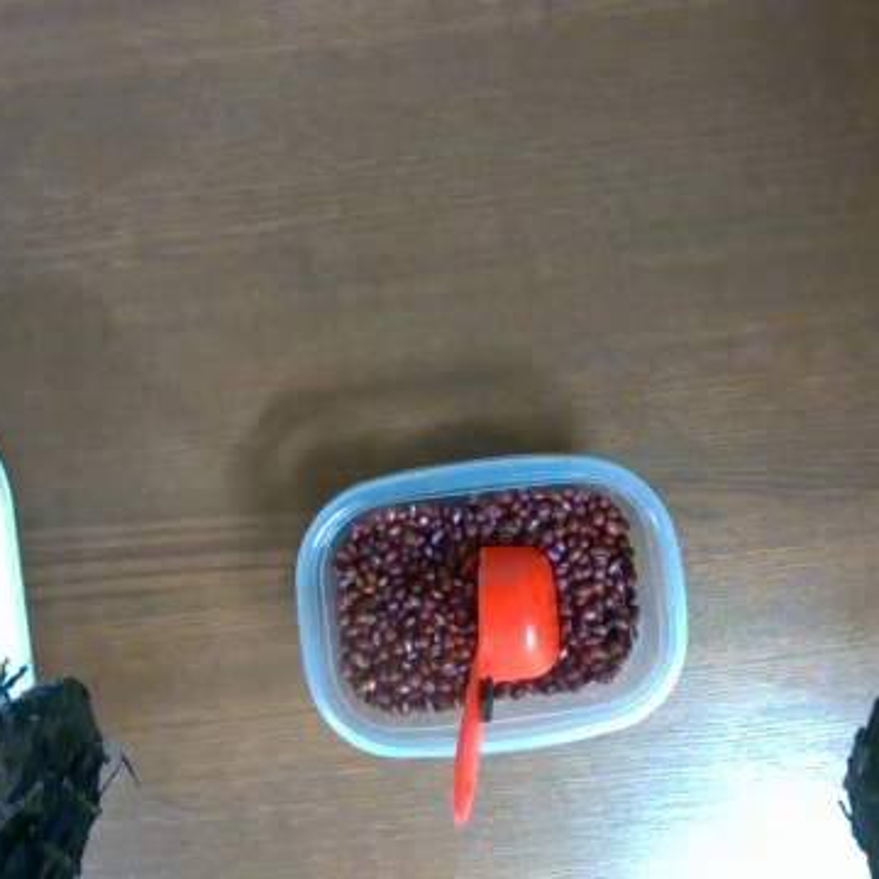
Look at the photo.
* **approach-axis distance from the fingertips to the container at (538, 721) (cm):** 18.2
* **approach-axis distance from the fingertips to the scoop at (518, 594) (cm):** 20.3
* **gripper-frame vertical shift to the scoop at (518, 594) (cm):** down 12.6
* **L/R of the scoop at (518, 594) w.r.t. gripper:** right
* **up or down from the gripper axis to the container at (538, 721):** down
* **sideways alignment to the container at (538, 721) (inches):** right 0.8
